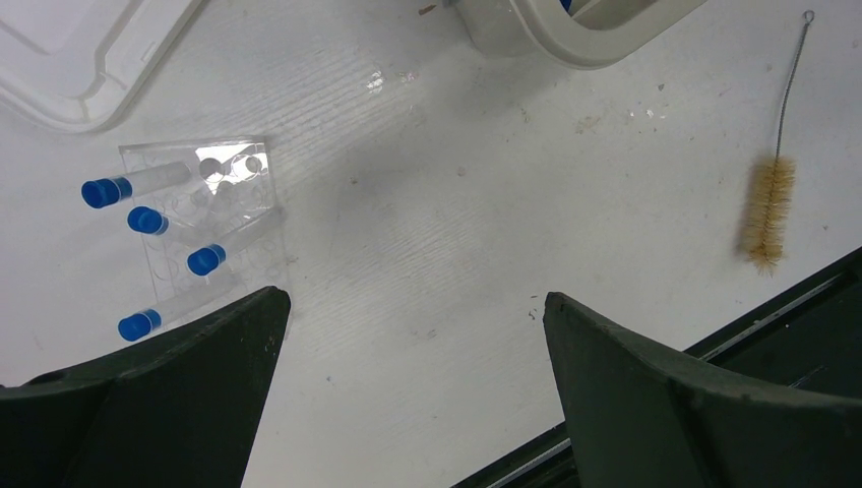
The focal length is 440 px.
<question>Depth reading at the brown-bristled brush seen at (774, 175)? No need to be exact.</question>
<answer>361 millimeters</answer>
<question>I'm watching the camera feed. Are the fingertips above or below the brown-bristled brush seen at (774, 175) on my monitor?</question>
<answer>below</answer>
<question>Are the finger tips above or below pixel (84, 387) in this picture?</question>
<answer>above</answer>
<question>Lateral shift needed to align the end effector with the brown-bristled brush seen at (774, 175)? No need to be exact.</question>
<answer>right: 290 millimeters</answer>
